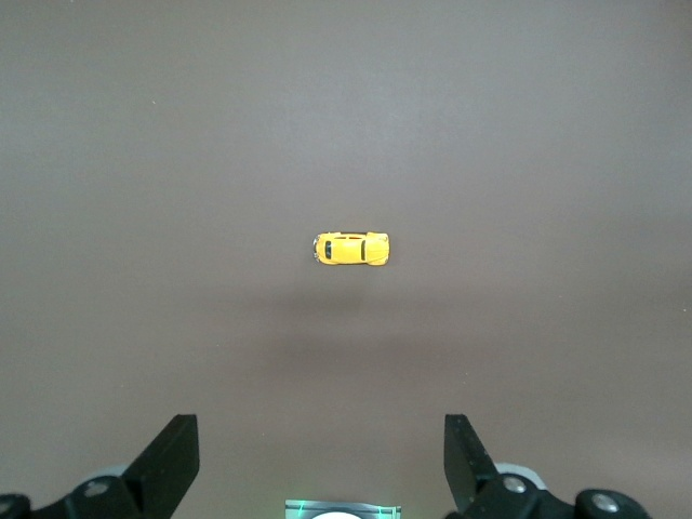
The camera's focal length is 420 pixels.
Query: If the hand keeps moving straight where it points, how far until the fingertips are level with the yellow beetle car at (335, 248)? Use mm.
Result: 439 millimeters
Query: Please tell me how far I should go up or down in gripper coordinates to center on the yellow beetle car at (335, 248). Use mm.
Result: Up by 47 millimeters
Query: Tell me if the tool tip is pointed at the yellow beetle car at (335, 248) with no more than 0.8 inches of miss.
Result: No
